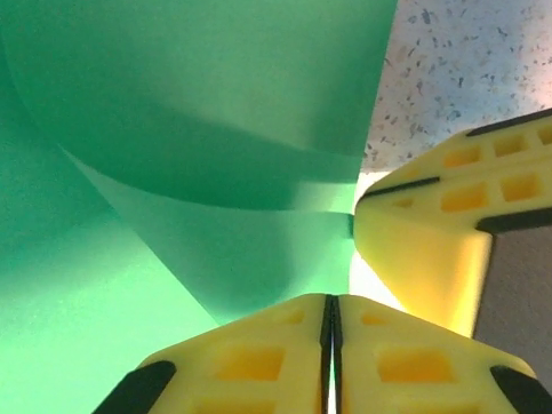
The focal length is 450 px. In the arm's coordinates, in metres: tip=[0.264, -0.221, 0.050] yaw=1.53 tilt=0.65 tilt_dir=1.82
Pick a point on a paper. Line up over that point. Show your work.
Paper: at (191, 49)
Going straight down, the gripper lands at: (247, 237)
Gap right in the image ≈ -0.011 m
Gap up in the image ≈ 0.053 m
Image right, in the arm's axes = (cos(yaw), sin(yaw)) = (cos(1.53), sin(1.53)) = (0.041, 0.999)
Image up, in the arm's axes = (-sin(yaw), cos(yaw)) = (-0.999, 0.041)
Move = gap right * image right + gap up * image up = -0.011 * (0.041, 0.999) + 0.053 * (-0.999, 0.041) = (-0.053, -0.009) m
Target = tip + move = (0.264, -0.221) + (-0.053, -0.009) = (0.211, -0.230) m
Distance to move = sqrt((-0.053)^2 + (-0.009)^2) = 0.054 m
Lined up before moving (within 0.02 m)? 0.054 >= 0.02, so no
